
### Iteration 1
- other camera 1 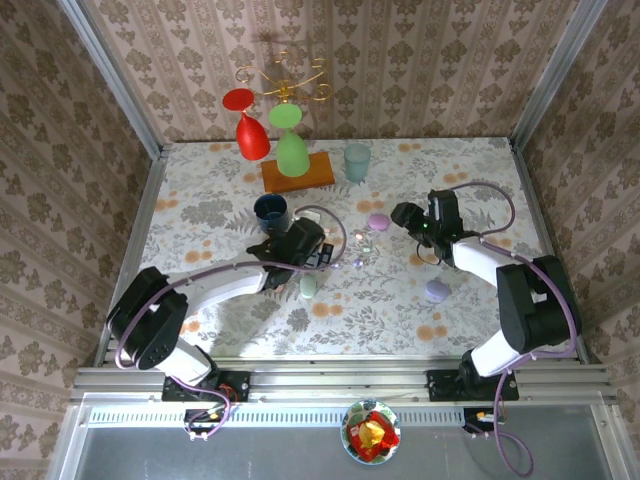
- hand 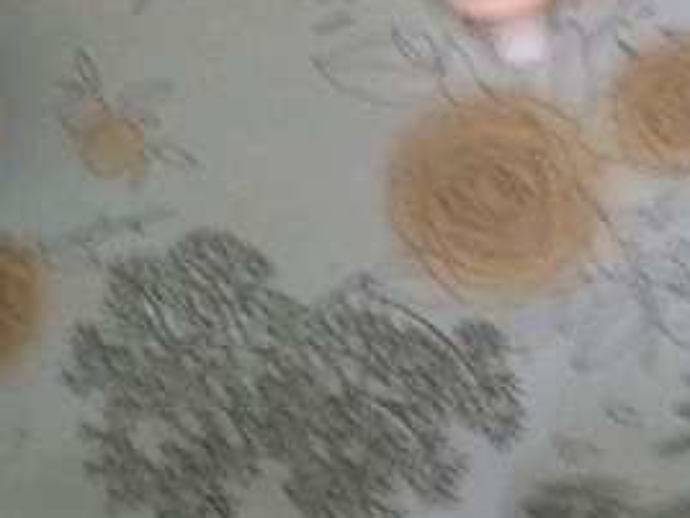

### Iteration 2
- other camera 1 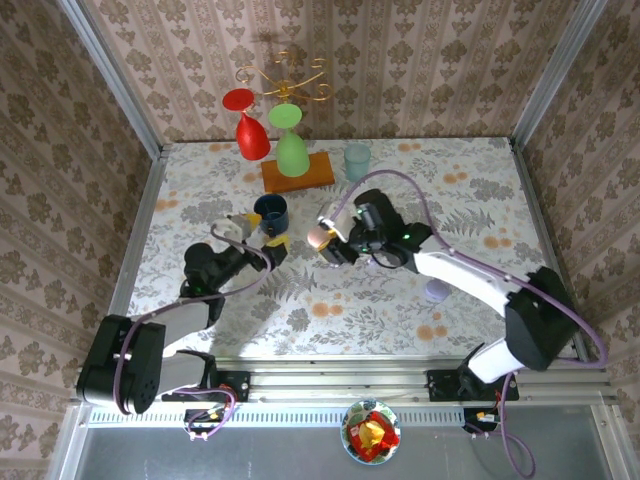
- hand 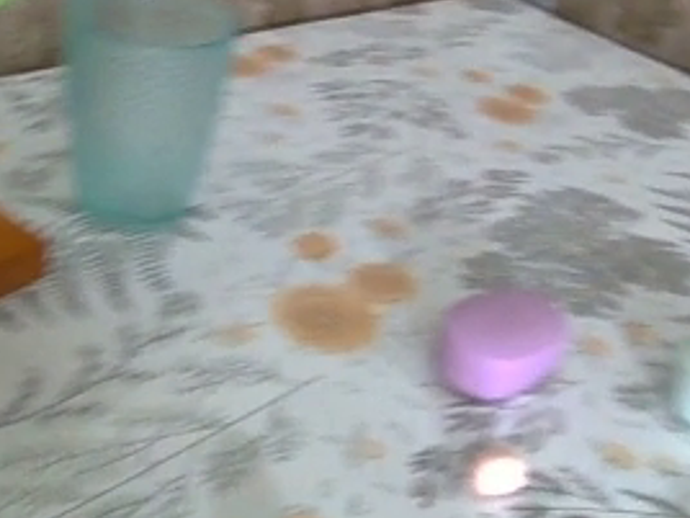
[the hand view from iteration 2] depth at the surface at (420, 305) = 18.2 in
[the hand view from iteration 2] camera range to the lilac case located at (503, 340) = 16.0 in
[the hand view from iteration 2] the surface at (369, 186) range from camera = 21.5 in
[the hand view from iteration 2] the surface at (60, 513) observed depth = 12.9 in
